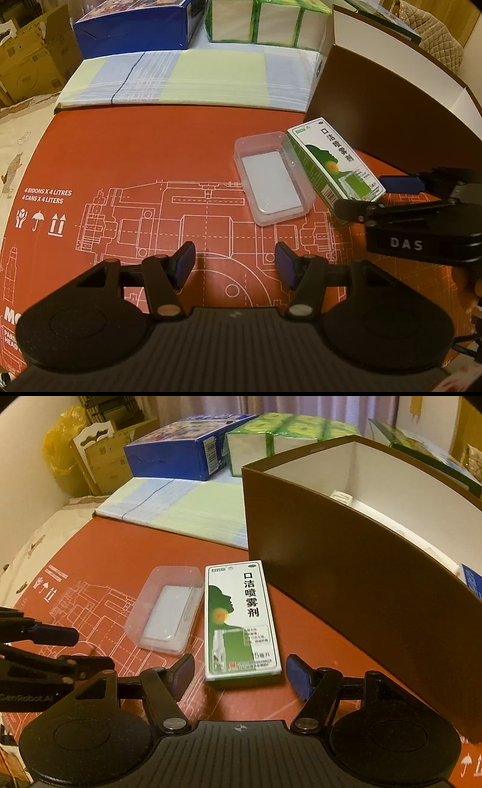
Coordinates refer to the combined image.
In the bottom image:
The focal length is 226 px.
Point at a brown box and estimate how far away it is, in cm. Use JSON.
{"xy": [346, 577], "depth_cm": 14.7}
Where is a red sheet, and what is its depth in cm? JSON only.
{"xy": [120, 553], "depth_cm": 29.2}
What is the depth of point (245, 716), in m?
0.164
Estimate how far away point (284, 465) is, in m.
0.179
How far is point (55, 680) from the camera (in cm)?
8.8
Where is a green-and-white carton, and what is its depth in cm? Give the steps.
Pixel: (241, 619)
Edges: (205, 623), (272, 617)
Apparent size = √((272 − 205)² + (623 − 617)²) = 67 px
Actual size ≈ 5.4 cm
Distance from the camera = focal length × actual size / apparent size = 226 × 5.4 / 67 = 18.2 cm
